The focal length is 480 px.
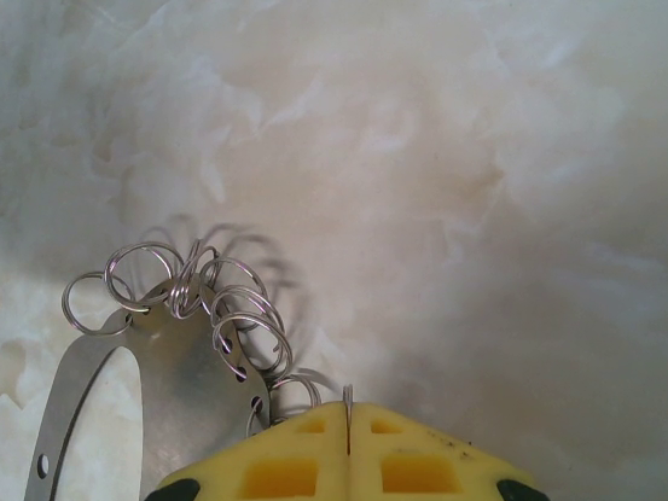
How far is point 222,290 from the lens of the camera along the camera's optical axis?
145mm

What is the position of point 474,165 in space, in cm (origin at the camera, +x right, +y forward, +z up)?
(3.2, 10.8, 1.9)

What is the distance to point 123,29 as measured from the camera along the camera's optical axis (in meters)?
0.199

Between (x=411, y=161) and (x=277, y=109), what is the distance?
0.164ft

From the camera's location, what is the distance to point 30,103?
0.776 ft

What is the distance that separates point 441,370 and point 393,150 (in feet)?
0.180

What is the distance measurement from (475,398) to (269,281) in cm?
6.5

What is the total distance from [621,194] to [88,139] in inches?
7.79

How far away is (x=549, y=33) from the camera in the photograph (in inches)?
4.04

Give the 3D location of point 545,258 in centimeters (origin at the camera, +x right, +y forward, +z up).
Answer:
(4.4, 9.7, -0.2)

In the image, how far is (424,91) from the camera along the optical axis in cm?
11.8

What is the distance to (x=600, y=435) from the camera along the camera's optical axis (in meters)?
0.088

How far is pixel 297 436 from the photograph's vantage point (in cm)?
7.7

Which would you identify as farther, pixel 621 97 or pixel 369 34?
pixel 369 34

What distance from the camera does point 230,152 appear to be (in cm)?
15.3

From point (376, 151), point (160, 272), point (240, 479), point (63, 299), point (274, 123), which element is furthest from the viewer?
point (63, 299)

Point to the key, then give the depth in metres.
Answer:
(350,408), 0.087 metres

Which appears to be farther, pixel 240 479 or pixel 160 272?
pixel 160 272
